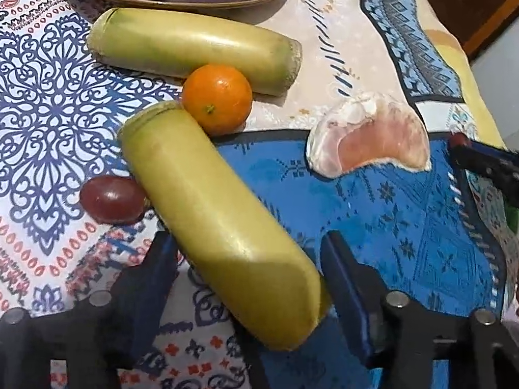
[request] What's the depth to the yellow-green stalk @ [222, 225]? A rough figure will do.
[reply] 11 centimeters
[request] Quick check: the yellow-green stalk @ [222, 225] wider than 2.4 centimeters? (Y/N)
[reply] Y
